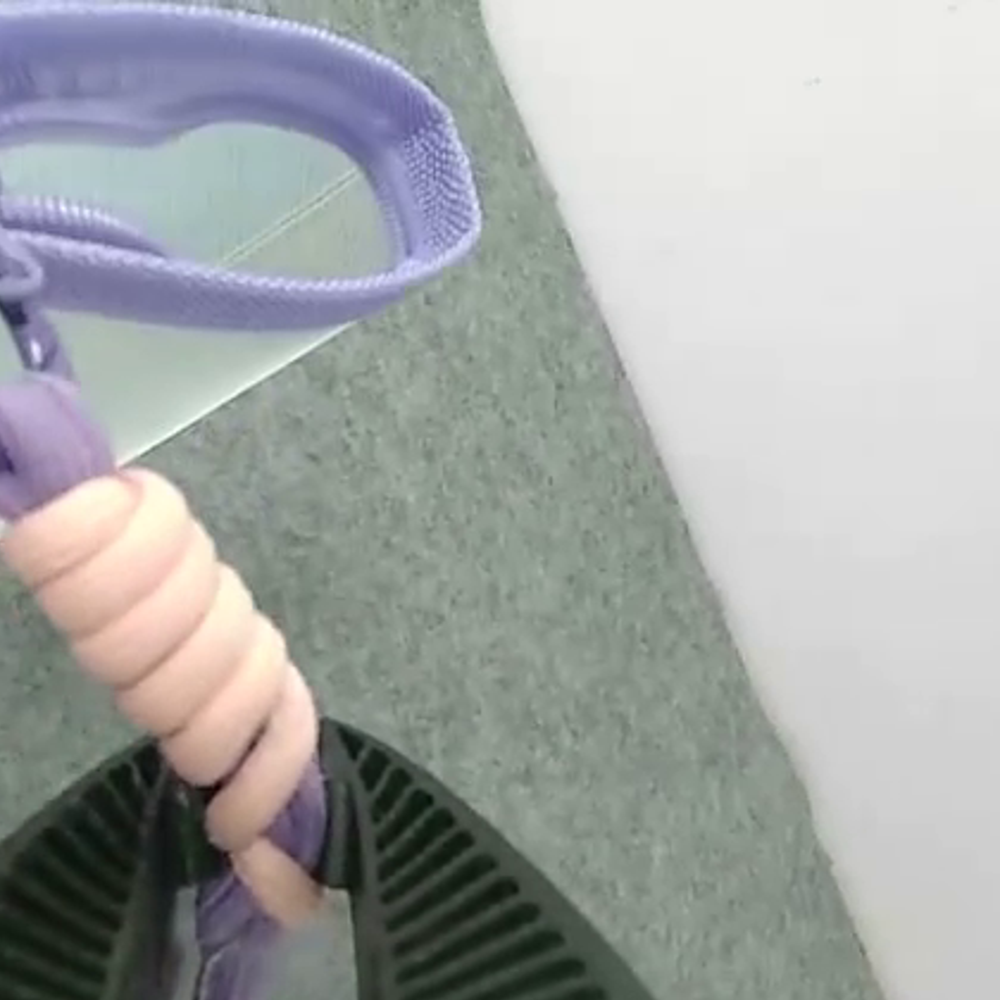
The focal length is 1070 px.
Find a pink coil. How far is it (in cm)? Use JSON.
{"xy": [155, 617], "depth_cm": 9.4}
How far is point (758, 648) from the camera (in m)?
0.526
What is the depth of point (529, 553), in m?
0.464
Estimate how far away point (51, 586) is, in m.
0.092
